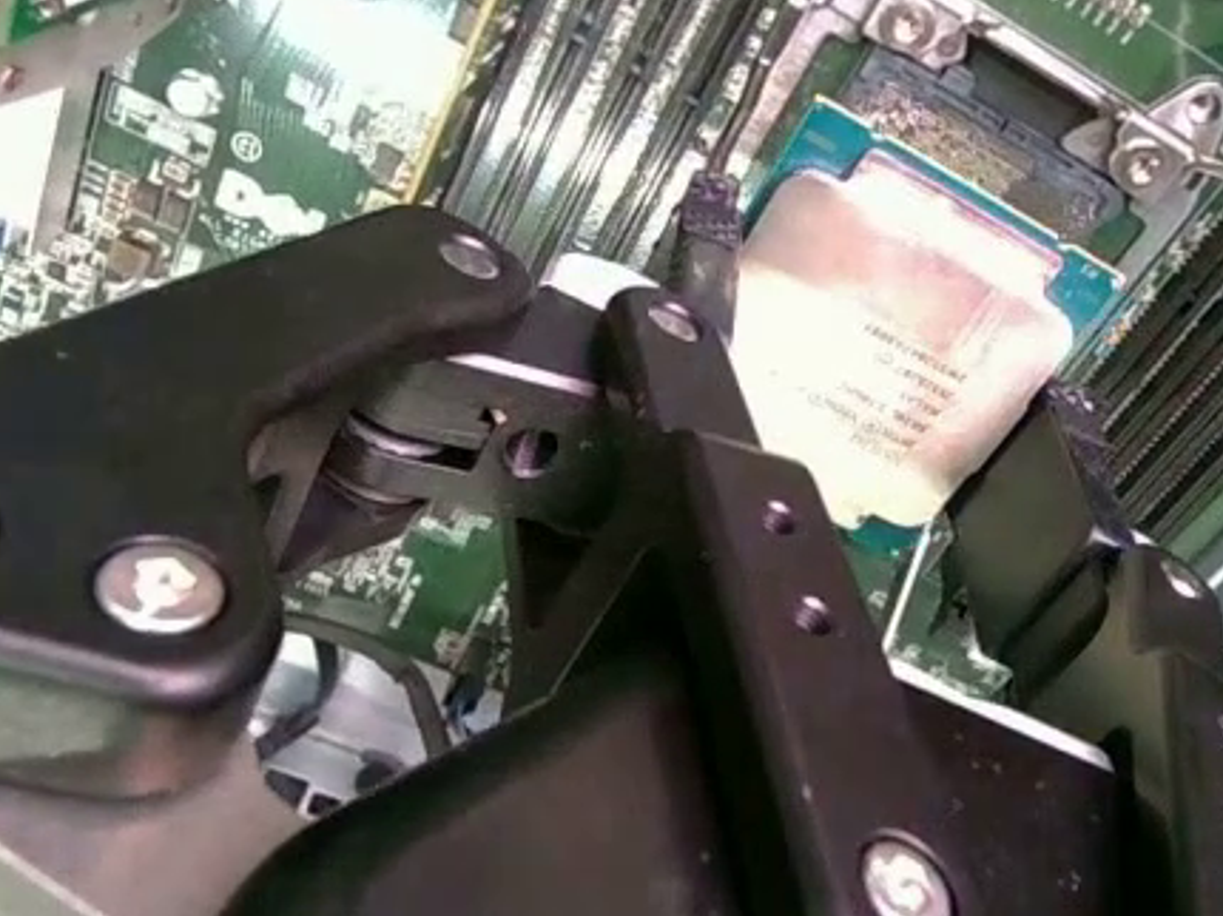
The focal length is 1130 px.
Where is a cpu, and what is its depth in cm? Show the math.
Position in the image: (934, 385)
Opposite edges: (742, 252), (1014, 418)
Size in pixels = sqrt((1014 - 742)^2 + (418 - 252)^2) = 319 px
Actual size: about 4.2 cm
Depth = focal length * actual size / size in pixels = 1130 * 4.2 / 319 = 14.9 cm
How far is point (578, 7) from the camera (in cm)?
17.9
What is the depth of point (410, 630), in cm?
25.6
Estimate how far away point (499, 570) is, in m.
0.246
